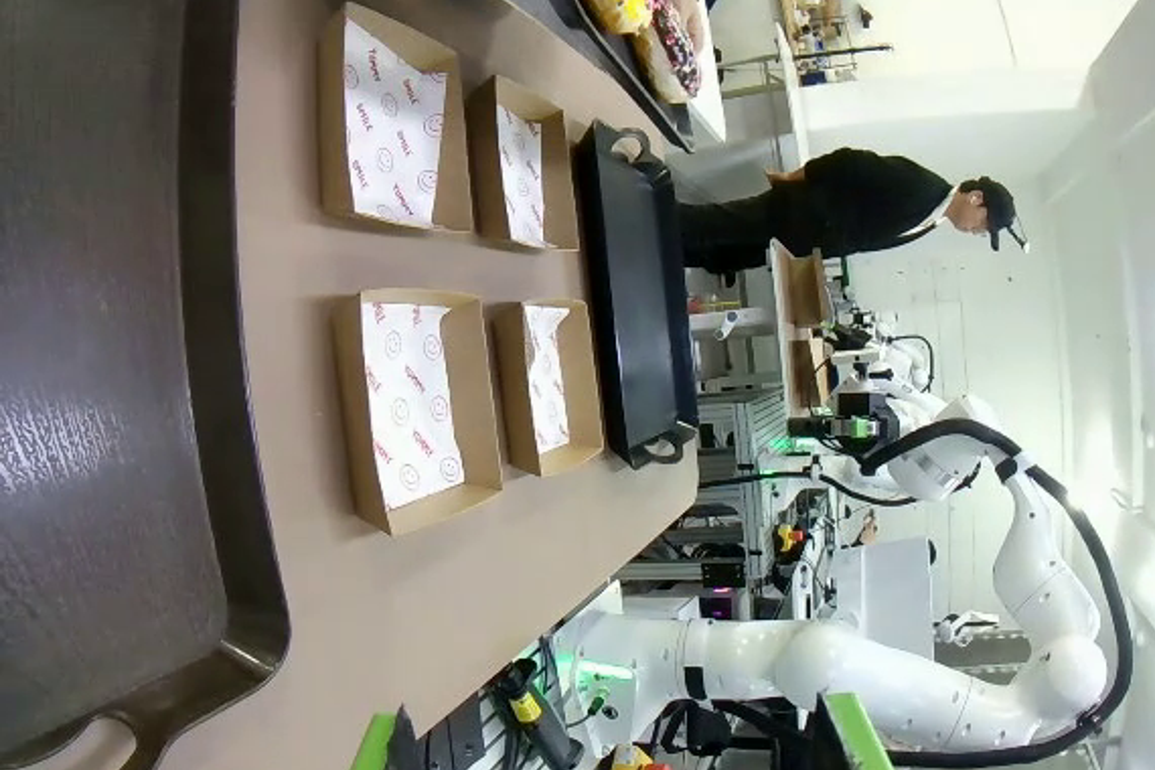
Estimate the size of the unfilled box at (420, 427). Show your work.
Actual size ≈ 15.4 cm
Edge pixels: (404, 290), (432, 524)
Apparent size = √((432 - 404)² + (524 - 290)²) = 236 px
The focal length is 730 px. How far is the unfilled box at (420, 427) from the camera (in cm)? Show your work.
Distance = focal length · actual size / apparent size = 730 · 15.4 / 236 = 47.6 cm
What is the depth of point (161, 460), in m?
0.29
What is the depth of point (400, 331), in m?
0.46
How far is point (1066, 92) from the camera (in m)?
3.56
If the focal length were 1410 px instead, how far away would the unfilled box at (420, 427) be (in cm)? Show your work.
Distance = focal length · actual size / apparent size = 1410 · 15.4 / 236 = 92.0 cm
